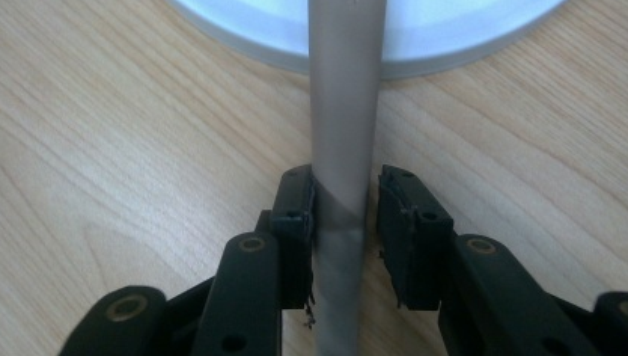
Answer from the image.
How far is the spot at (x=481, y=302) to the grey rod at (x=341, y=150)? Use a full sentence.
The real-world distance between the spot at (x=481, y=302) and the grey rod at (x=341, y=150) is approximately 4.2 centimeters.
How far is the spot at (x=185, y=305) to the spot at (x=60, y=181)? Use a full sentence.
The real-world distance between the spot at (x=185, y=305) and the spot at (x=60, y=181) is approximately 8.8 centimeters.
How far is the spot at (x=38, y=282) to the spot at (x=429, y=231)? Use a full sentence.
The real-world distance between the spot at (x=38, y=282) and the spot at (x=429, y=231) is approximately 12.9 centimeters.
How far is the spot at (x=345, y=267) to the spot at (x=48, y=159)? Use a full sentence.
The real-world distance between the spot at (x=345, y=267) and the spot at (x=48, y=159) is approximately 11.3 centimeters.
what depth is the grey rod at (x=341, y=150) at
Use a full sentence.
The grey rod at (x=341, y=150) appears at a camera distance of 7.7 centimeters.
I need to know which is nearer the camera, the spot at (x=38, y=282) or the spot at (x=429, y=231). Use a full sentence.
Of the spot at (x=38, y=282) and the spot at (x=429, y=231), the lower depth value goes to the spot at (x=429, y=231).
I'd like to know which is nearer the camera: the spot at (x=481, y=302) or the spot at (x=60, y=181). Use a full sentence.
The spot at (x=481, y=302) and the spot at (x=60, y=181) differ in depth, and the closer of them is the spot at (x=481, y=302).
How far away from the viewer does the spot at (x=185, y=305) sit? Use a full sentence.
From where the picture was taken, the spot at (x=185, y=305) is about 6.2 centimeters away.
